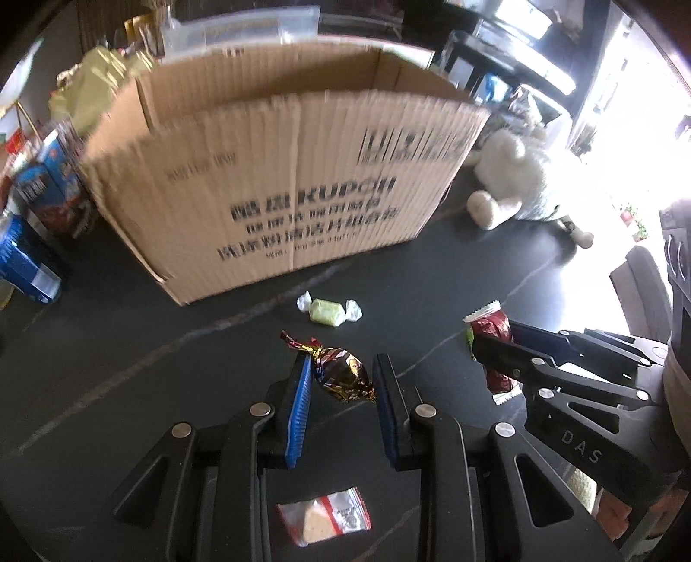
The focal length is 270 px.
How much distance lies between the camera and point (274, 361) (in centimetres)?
19.3

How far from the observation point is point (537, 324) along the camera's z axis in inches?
9.83

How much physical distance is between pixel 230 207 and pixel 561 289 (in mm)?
404

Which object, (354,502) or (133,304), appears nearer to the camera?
(354,502)

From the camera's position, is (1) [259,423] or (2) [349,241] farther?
(2) [349,241]

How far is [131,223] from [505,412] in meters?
0.32

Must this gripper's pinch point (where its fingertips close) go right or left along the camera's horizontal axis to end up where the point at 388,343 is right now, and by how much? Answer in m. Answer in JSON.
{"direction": "right", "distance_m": 0.038}

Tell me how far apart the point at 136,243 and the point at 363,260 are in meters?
0.18

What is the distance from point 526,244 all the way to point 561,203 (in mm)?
104

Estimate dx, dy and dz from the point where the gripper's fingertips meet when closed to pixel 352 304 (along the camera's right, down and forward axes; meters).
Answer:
(0.009, -0.026, 0.087)

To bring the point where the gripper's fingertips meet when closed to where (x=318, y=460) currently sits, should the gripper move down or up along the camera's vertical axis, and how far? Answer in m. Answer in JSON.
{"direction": "down", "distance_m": 0.088}

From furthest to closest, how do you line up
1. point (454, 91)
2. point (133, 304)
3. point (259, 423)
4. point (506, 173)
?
point (506, 173)
point (133, 304)
point (454, 91)
point (259, 423)

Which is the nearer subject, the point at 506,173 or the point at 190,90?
the point at 190,90

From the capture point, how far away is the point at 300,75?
0.583 feet

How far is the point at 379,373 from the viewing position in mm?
106

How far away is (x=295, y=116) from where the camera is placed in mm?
92

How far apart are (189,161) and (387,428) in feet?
0.42

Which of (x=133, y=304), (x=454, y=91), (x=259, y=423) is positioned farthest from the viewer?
(x=133, y=304)

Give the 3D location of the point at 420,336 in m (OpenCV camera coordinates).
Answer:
(0.068, 0.036, 0.221)

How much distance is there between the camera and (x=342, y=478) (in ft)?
0.54

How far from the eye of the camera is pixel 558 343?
11.7cm

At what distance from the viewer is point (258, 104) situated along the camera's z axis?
0.266 ft

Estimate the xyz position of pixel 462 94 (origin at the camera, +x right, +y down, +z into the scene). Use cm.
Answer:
(8.6, -14.4, 13.6)

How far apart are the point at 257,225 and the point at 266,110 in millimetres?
74

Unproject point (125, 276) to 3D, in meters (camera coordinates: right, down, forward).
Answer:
(-0.211, -0.017, 0.194)

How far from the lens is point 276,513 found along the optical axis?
0.14 meters

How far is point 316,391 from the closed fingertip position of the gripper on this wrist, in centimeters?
7.3
